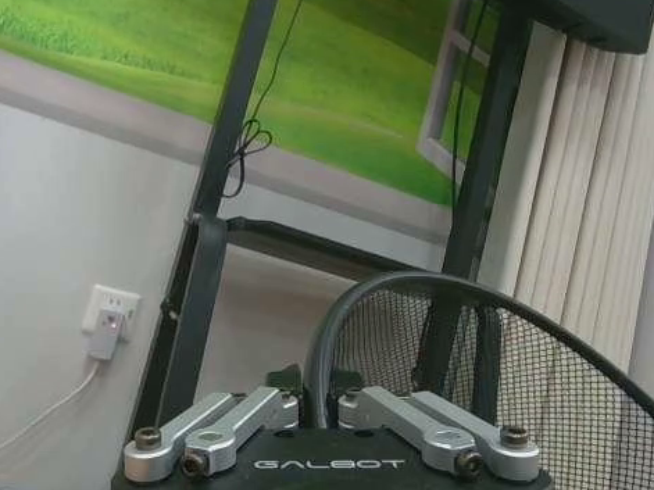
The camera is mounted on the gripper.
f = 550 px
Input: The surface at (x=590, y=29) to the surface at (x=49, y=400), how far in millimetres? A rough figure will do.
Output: Approx. 1208 mm.
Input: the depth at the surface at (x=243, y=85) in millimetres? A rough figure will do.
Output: Approx. 891 mm.
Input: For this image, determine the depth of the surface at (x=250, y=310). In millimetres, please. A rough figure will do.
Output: Approx. 1035 mm.
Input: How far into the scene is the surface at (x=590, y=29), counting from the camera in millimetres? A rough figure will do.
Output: Approx. 1098 mm.
